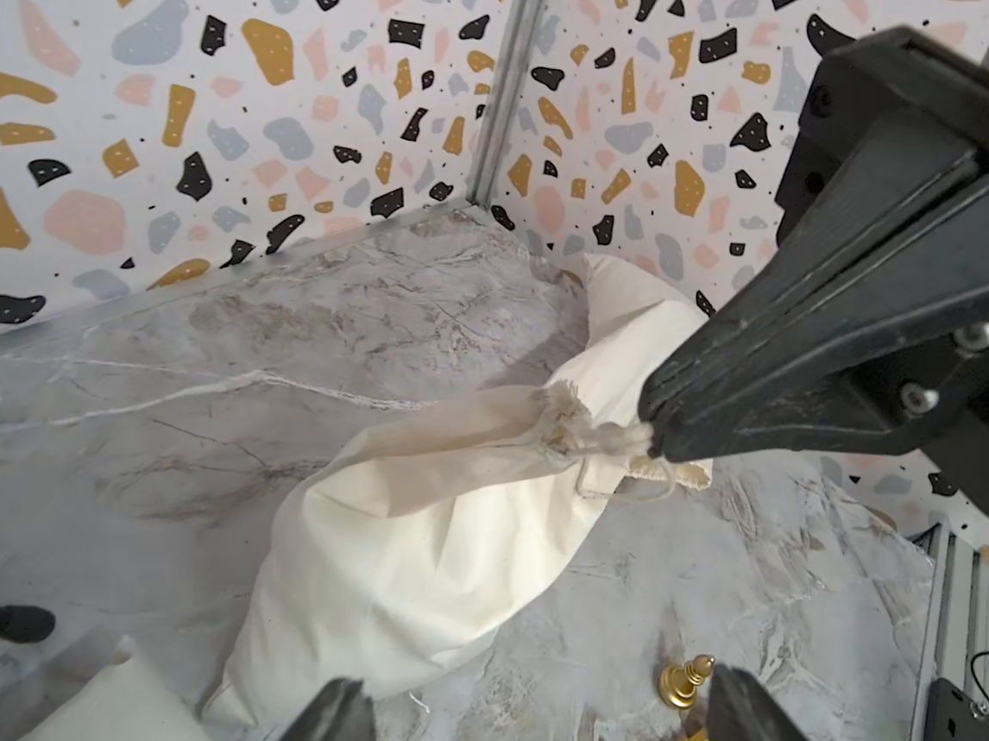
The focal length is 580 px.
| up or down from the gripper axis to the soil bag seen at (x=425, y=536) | Down. |
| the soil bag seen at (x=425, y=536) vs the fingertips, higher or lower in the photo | Higher. |
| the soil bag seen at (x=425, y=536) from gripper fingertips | 18.0 centimeters. |
